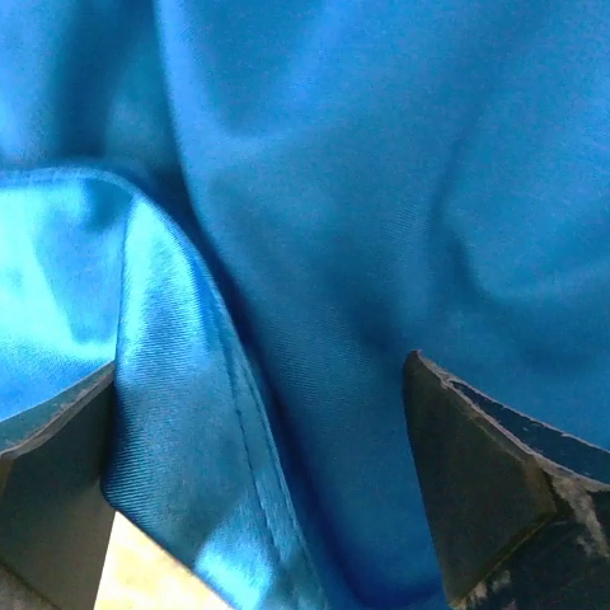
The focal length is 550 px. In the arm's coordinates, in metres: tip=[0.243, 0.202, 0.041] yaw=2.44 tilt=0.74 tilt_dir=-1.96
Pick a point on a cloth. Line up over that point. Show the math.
Cloth: pixel (295, 189)
Going straight down, the gripper lands at: (269, 368)
Error right in the image ≈ 0.004 m
Error up in the image ≈ 0.048 m
Image right, in the arm's axes = (cos(yaw), sin(yaw)) = (cos(2.44), sin(2.44)) = (-0.764, 0.645)
Image up, in the arm's axes = (-sin(yaw), cos(yaw)) = (-0.645, -0.764)
Move = error right × image right + error up × image up = 0.004 × (-0.764, 0.645) + 0.048 × (-0.645, -0.764) = (-0.034, -0.034) m
Goal = tip + move = (0.243, 0.202) + (-0.034, -0.034) = (0.209, 0.168) m
Distance to move = √((-0.034)² + (-0.034)²) = 0.048 m
Lined up before moving (within 0.02 m)? 0.048 ≥ 0.02, so no
